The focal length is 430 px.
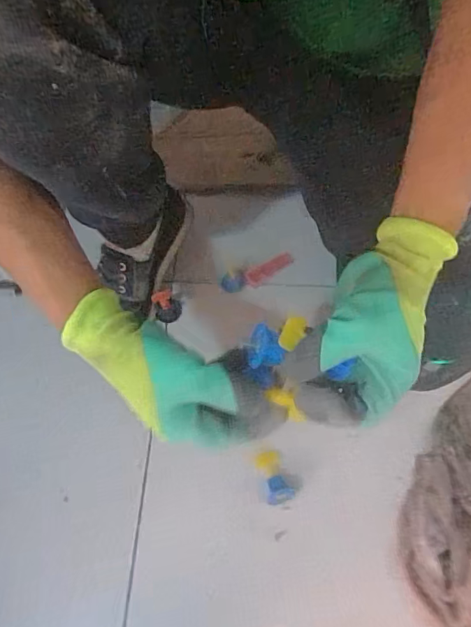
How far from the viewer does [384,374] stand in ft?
0.98

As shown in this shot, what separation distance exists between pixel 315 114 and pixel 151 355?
28.2 centimetres

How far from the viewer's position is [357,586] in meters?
0.43

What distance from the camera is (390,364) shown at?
29.8cm

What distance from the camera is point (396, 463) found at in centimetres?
47.6

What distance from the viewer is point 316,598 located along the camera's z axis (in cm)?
42.9

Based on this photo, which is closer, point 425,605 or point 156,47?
point 156,47

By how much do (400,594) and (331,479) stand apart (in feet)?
0.39

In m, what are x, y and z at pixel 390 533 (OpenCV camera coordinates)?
(0.161, 0.229, 0.446)

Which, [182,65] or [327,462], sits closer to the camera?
[182,65]

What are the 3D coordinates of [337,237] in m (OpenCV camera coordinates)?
(0.111, -0.082, 0.465)

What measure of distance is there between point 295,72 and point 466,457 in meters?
0.43

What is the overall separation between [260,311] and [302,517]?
0.954 ft

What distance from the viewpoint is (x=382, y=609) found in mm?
418

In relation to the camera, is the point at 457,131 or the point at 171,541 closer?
the point at 457,131

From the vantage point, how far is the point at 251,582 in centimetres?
43.5

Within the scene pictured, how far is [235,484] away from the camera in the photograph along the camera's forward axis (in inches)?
18.68

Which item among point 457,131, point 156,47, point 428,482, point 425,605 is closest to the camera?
point 457,131

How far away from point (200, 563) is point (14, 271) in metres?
0.34

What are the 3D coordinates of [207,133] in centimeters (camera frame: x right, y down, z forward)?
(-3.8, -24.6, 58.8)

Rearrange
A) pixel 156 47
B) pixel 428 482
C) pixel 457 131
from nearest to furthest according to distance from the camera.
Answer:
pixel 457 131 < pixel 156 47 < pixel 428 482

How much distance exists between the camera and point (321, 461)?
48.3cm

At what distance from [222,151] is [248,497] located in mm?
448
